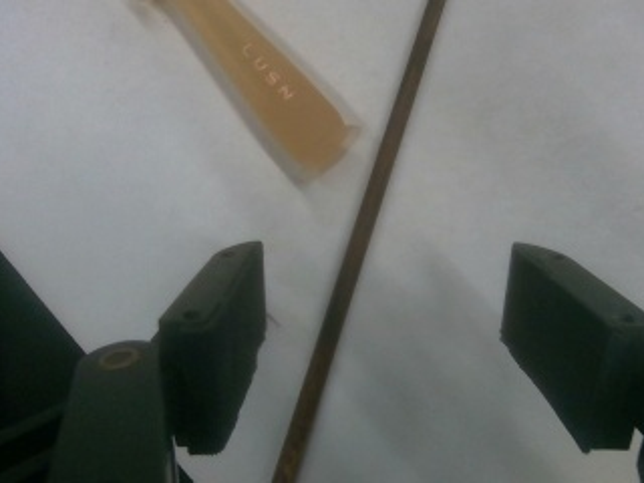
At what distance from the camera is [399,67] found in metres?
0.131

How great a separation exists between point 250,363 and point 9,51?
12.3 cm

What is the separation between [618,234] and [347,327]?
0.279 ft

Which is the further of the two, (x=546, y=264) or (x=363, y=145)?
(x=363, y=145)

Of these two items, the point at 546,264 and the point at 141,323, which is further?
the point at 141,323

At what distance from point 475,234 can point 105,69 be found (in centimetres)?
12.1

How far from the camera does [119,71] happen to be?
13.4 cm

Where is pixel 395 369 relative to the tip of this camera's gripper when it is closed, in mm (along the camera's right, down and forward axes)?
(6, 30, 13)

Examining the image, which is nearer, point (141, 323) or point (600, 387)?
point (600, 387)

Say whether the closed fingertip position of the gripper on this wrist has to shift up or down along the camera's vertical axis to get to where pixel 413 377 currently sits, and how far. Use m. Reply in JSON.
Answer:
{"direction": "down", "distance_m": 0.033}

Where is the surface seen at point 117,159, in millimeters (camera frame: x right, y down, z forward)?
(-60, -24, 132)

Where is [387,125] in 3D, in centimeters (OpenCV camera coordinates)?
(2.0, -3.5, 13.0)

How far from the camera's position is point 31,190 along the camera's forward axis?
13.3cm

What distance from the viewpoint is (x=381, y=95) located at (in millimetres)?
131

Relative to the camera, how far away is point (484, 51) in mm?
130

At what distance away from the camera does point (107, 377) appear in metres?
0.062

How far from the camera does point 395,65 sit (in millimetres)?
131

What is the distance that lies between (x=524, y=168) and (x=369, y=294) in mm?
60

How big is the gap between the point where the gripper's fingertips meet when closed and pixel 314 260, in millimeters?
24

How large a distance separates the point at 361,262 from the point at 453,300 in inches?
1.15

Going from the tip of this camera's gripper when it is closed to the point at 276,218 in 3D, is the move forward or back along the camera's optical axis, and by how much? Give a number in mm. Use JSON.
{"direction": "forward", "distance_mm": 18}

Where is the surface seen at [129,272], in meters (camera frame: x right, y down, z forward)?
(-0.056, 0.009, 0.130)

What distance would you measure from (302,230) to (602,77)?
4.03 inches

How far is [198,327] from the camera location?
2.66 inches

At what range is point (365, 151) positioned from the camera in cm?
13.0
